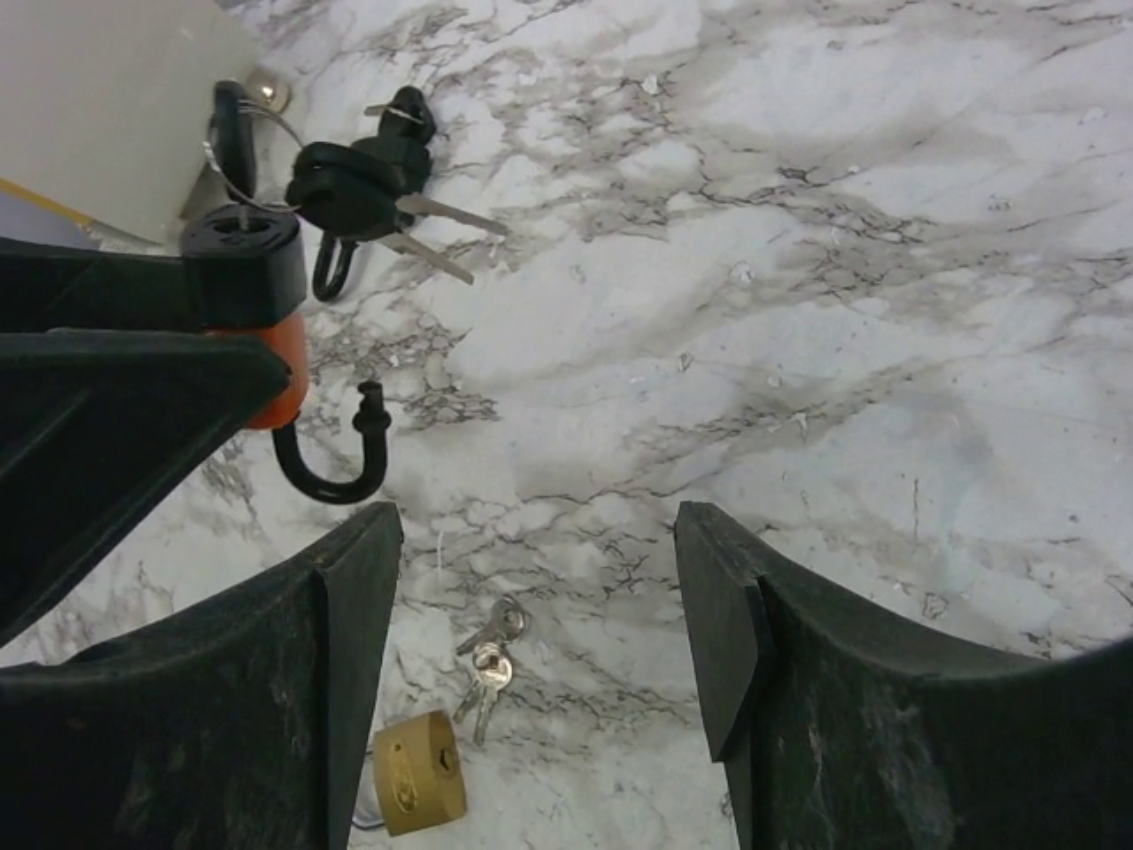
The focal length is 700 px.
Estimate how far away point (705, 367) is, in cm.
30.3
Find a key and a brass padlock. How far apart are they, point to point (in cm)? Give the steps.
Key: at (508, 620), depth ≈ 32.8 cm
Brass padlock: at (418, 780), depth ≈ 31.6 cm
Offset across the image ≈ 8.1 cm
Depth offset = 32.8 - 31.6 = 1.2 cm
Straight-line distance = sqrt(offset across the image^2 + depth offset^2) = sqrt(8.1^2 + 1.2^2) = 8.2 cm
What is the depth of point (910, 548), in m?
0.25
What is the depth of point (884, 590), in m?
0.25
